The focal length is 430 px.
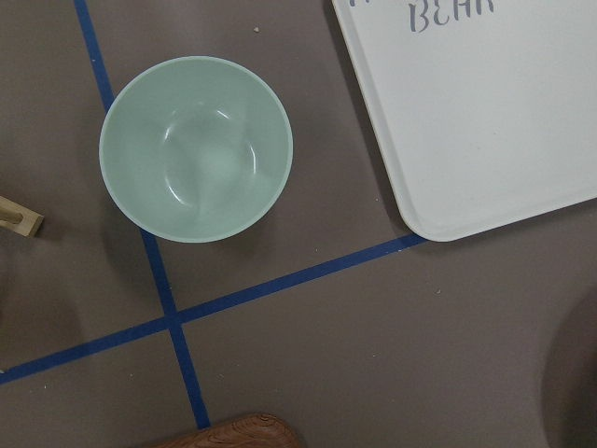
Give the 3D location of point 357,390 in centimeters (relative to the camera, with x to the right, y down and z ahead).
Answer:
(4.7, 13.0, 34.1)

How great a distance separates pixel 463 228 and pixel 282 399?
0.20 m

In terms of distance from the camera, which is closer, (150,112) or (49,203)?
(150,112)

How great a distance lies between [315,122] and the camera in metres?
0.36

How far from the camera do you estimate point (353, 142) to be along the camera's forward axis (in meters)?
0.36

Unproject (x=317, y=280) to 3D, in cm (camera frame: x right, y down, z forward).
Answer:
(1.5, 4.4, 35.0)

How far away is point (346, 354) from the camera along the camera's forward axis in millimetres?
344

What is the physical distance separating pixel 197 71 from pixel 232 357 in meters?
0.22

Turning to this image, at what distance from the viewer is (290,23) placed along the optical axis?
1.228 ft

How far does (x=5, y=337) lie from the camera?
338mm

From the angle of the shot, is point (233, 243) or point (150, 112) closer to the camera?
point (150, 112)

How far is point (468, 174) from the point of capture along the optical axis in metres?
0.36

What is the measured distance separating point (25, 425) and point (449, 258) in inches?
14.07

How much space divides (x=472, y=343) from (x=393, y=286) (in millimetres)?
78

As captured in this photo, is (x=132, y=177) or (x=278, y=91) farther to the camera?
(x=278, y=91)

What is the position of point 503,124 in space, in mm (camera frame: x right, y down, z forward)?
(174, -86, 368)

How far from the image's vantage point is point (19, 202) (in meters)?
0.35

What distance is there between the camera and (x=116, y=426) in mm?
333

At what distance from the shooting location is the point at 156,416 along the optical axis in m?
0.33

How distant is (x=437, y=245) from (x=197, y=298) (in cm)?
20.0

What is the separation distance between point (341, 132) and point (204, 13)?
0.16 meters
